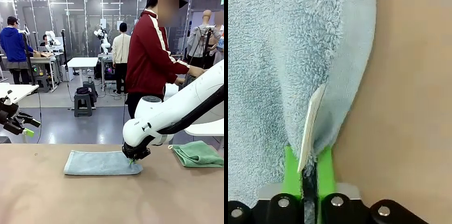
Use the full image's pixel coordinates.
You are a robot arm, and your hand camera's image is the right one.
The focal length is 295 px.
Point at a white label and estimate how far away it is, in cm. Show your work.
Position in the image: (311, 116)
Opposite edges: (300, 172), (319, 86)
Size in pixels = √((319 − 300)² + (172 − 86)²) = 88 px
Physical size ≈ 3.9 cm
Distance from the camera = focal length × physical size / size in pixels = 295 × 3.9 / 88 = 13.1 cm
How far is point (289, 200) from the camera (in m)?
0.107
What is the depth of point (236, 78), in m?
0.155
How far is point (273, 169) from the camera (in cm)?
16.2
